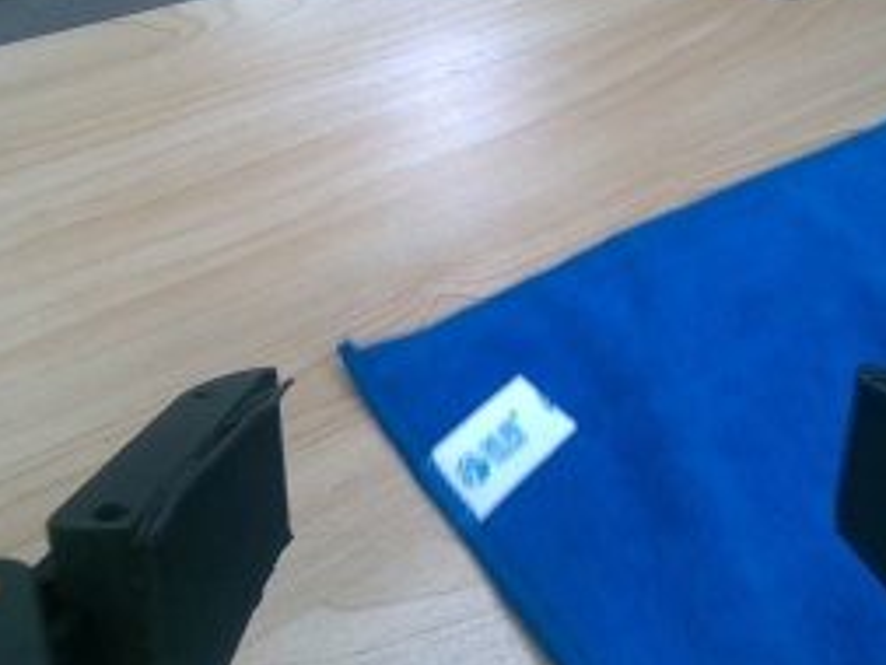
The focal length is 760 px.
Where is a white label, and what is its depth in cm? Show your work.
Location: (502, 449)
Edge pixels: (469, 413), (531, 474)
Size in the image = √((531 − 469)² + (474 − 413)²) = 87 px
True size ≈ 2.3 cm
Depth = focal length × true size ÷ size in the image = 760 × 2.3 ÷ 87 = 20.1 cm
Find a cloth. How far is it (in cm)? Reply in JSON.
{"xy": [877, 316], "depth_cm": 23.1}
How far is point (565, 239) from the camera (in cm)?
23.8
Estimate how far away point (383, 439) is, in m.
0.191
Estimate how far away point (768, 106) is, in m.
0.293
